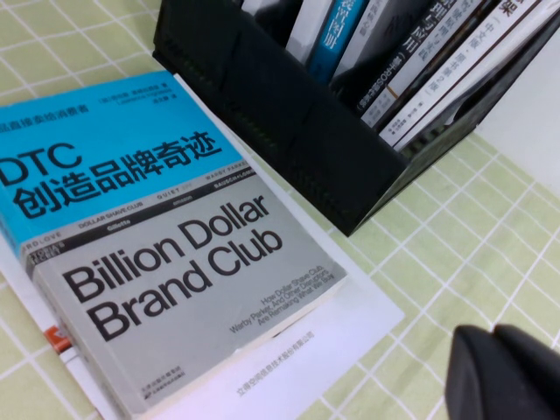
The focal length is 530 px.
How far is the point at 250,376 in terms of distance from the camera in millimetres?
338

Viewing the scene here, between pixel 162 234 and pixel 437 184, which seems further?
pixel 437 184

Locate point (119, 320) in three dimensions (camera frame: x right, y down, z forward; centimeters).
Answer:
(-8.6, 5.9, 30.0)

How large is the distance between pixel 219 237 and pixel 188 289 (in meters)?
0.046

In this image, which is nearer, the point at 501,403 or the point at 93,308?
the point at 501,403

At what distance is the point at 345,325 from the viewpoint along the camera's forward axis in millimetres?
386

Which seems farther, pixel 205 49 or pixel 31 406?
pixel 205 49

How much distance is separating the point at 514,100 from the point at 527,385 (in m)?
0.556

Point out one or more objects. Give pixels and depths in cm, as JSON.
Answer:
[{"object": "white sheet", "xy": [341, 342], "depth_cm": 37.7}]

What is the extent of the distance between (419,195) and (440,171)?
0.054 metres

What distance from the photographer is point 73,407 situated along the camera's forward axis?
0.295 meters

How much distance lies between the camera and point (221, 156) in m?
0.400

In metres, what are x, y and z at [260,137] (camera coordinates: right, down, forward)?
(-0.011, -0.068, 0.455)

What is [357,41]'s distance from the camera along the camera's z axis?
412mm

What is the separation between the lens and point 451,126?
0.409 metres

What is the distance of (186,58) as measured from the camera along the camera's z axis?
1.535 feet

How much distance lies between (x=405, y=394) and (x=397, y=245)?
0.134 metres

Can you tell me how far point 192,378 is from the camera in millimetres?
295
